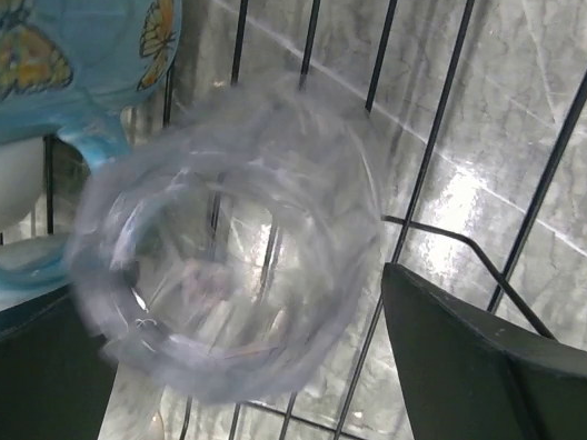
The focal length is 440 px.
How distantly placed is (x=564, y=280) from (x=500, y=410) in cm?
16.0

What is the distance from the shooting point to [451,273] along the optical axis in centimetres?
21.0

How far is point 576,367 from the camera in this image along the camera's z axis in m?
0.066

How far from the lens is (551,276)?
0.205m

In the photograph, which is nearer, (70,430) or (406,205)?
(70,430)

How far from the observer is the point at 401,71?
18.2cm

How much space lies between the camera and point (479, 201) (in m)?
0.197

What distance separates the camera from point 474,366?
0.083 meters

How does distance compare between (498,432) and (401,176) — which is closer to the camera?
(498,432)

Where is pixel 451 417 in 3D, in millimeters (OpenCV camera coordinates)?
(33, 42, 93)

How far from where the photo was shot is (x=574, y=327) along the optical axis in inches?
8.38

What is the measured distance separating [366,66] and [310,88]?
2.5 centimetres

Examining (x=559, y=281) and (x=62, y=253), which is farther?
(x=559, y=281)

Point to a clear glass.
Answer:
[228, 272]

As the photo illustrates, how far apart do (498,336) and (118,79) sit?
12.4cm

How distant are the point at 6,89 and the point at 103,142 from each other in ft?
0.217

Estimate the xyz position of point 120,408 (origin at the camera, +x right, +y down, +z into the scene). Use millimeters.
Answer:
(-58, 63, 142)

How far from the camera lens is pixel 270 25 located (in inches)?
7.13
